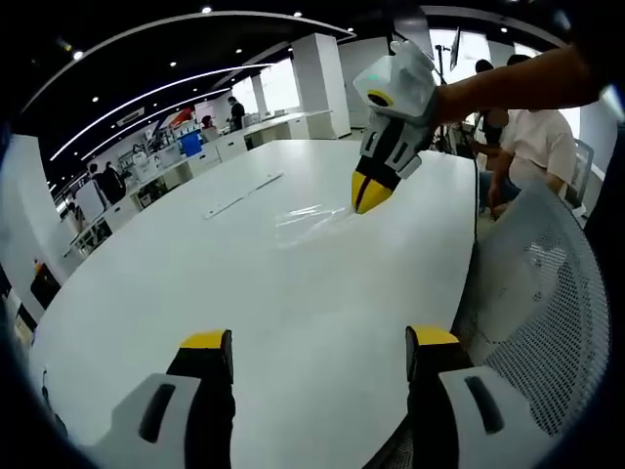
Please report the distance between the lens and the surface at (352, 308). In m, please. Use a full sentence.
Looking through the camera, the surface at (352, 308) is about 0.246m away.
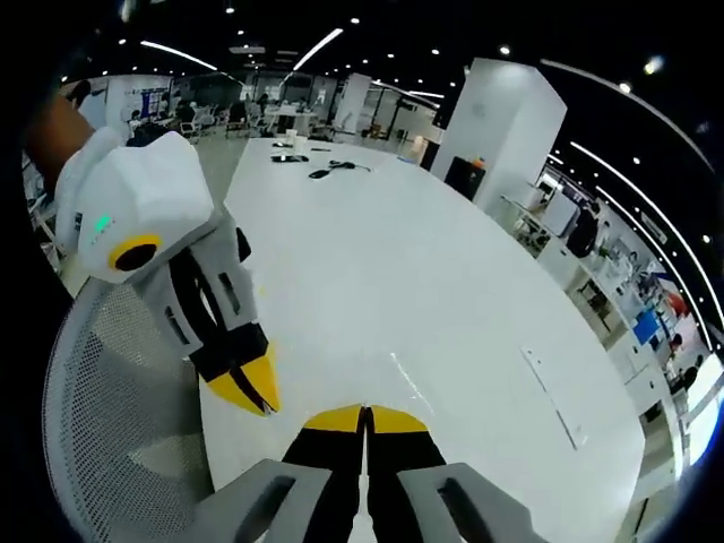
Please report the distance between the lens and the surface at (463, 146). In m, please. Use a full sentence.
Looking through the camera, the surface at (463, 146) is about 2.503m away.
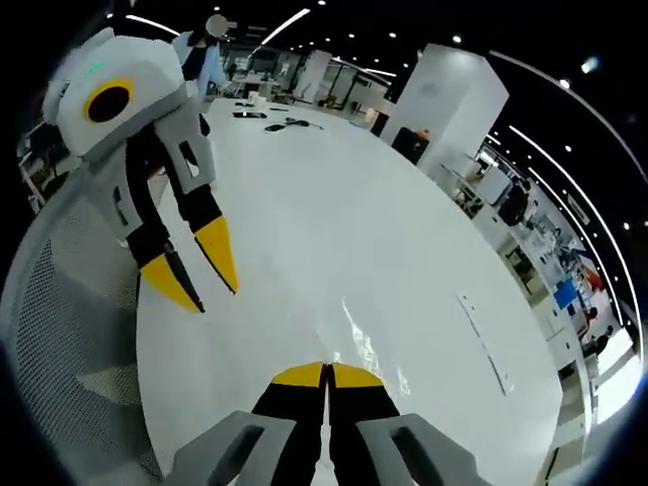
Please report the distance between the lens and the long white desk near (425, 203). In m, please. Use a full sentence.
Looking through the camera, the long white desk near (425, 203) is about 0.760m away.
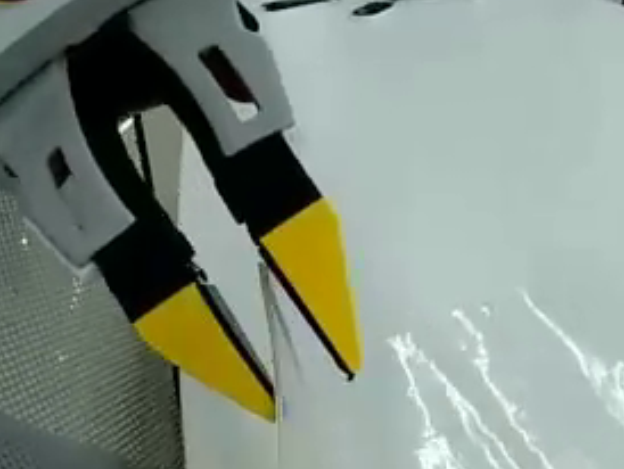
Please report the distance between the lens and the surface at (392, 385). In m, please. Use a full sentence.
Looking through the camera, the surface at (392, 385) is about 0.215m away.
